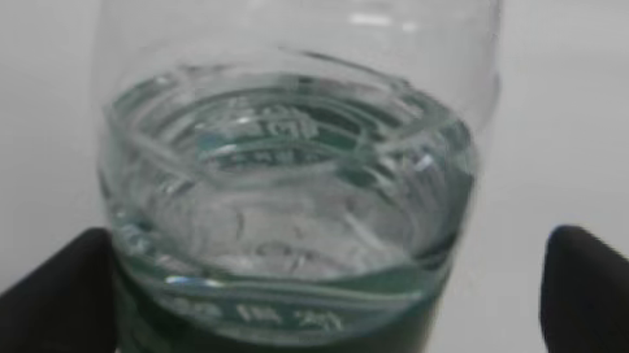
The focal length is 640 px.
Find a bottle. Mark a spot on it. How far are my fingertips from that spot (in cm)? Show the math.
Where the fingertips would meet: pixel (333, 275), depth ≈ 12.0 cm
Bottle: pixel (229, 66), depth ≈ 28.7 cm
Ahead = object depth − fingertip depth = 28.7 − 12.0 = 16.7 cm
Right of the fingertips ≈ -4.3 cm
Down from the fingertips ≈ -4.5 cm
Total distance = √(ahead² + right² + down²) = √(16.7² + (-4.3)² + (-4.5)²) = 17.8 cm
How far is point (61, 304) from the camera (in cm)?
9.5
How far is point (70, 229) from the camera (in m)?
0.200
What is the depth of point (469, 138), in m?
0.260
